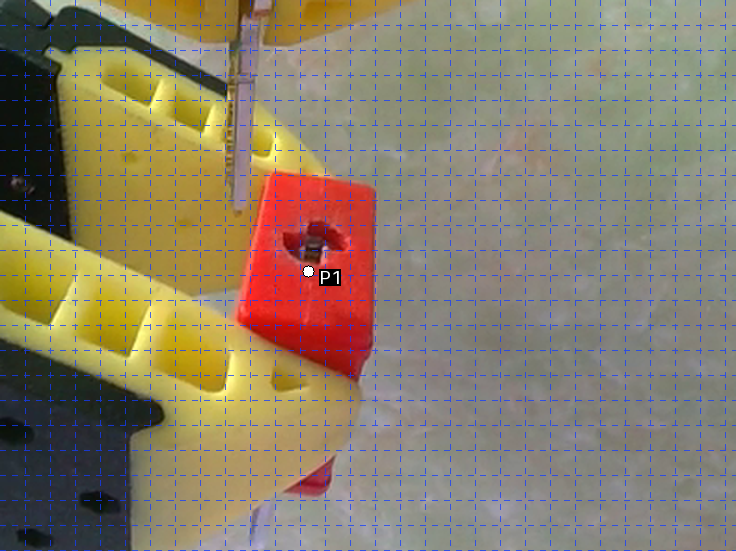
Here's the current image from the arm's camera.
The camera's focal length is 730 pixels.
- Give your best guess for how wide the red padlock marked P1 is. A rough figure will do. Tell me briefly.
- To fit around the red padlock marked P1, the fingers should spread 2 cm.
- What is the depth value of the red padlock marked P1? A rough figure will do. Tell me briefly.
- In this image, the depth of the red padlock marked P1 is roughly 11 cm.
